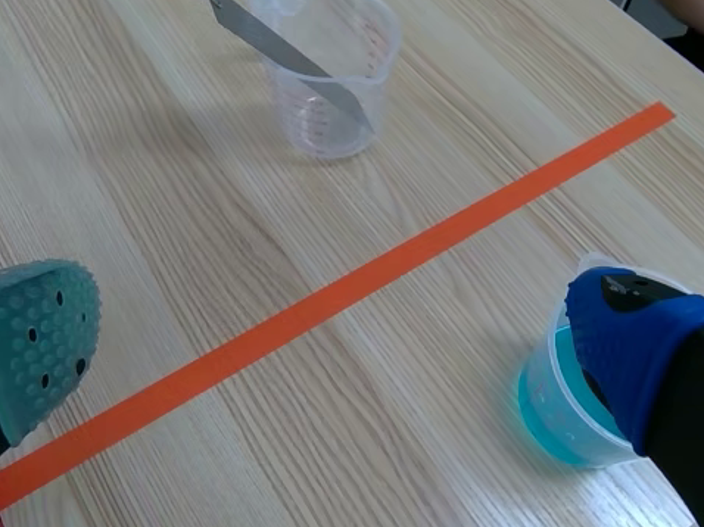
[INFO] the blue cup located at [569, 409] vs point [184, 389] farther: point [184, 389]
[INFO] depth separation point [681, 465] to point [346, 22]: 12 inches
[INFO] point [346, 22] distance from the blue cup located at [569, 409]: 11 inches
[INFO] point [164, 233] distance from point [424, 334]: 7 inches
